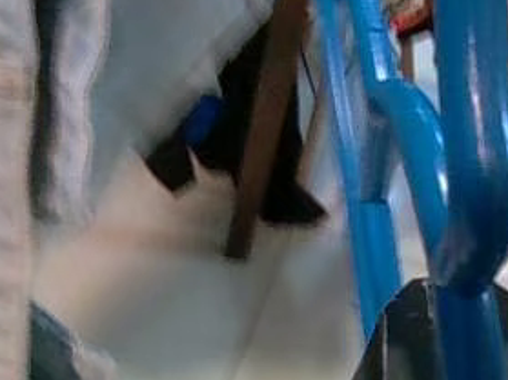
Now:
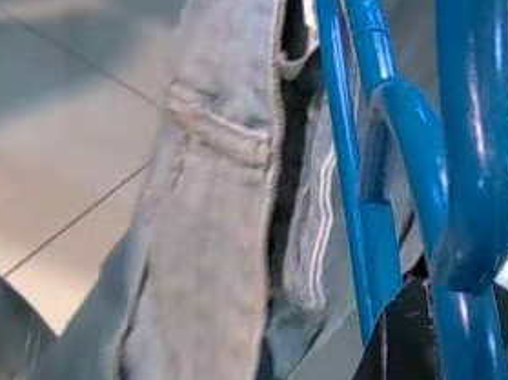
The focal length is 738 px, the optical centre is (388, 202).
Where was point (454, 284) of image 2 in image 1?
on the gripper
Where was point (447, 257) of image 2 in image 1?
on the gripper
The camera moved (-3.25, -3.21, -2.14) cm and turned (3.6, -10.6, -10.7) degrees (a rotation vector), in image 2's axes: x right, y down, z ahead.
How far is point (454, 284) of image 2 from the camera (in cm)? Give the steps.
In image 1: it moves with the camera, so can't triangulate
Depth by eye ≈ 7.0 cm
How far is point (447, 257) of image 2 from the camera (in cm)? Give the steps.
In image 1: it moves with the camera, so can't triangulate
Depth by eye ≈ 6.8 cm
